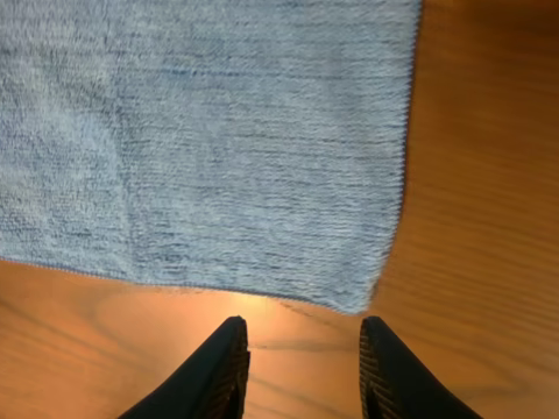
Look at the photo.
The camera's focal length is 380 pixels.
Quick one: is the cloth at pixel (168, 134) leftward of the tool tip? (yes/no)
Yes
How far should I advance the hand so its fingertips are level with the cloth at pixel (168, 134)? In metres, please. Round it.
0.12 metres
